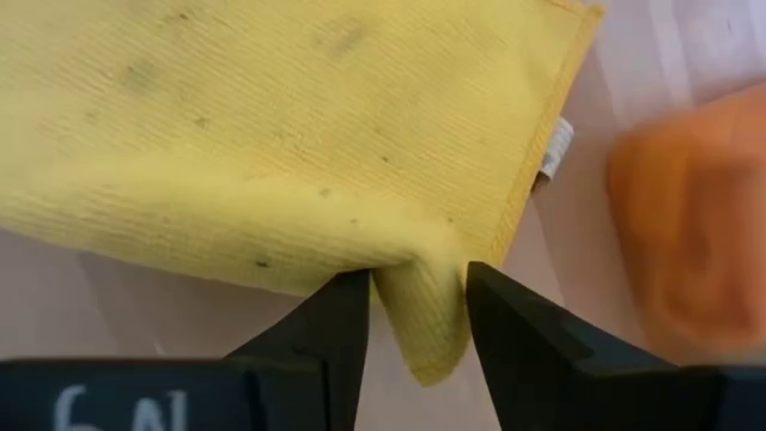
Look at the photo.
Operator: Taking the white tag seen at (x=554, y=150) as zero, is the gripper's sideways error toward the camera's right or left?
(A) right
(B) left
Robot: (B) left
Operator: Scanning the gripper right-to-left across the camera view, does it line up with the white tag seen at (x=554, y=150) after or before crossing where it is now?
(A) before
(B) after
Robot: (A) before
